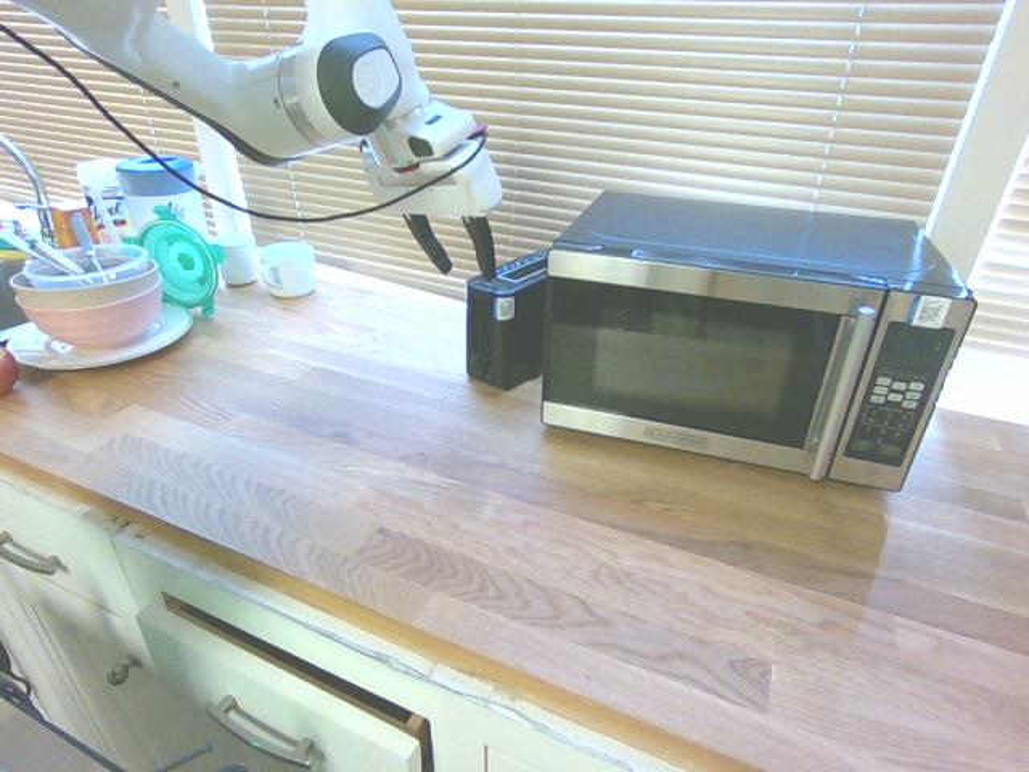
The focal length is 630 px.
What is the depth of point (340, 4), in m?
0.588
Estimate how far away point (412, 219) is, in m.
0.813
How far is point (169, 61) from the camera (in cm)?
53.6
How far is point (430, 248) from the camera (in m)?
0.835
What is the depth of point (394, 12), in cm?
63.2
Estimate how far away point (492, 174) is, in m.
0.692
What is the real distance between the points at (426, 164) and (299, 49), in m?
0.166
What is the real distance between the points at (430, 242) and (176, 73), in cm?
34.4
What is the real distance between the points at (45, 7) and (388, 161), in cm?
34.1
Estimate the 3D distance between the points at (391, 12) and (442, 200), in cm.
19.1
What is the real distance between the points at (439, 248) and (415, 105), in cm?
20.6
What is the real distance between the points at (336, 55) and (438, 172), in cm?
17.3
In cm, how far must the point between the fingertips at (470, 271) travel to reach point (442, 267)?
4.2
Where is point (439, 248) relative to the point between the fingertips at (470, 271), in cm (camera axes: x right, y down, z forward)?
-4.1, -3.1, 0.5
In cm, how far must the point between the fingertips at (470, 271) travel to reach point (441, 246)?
5.1
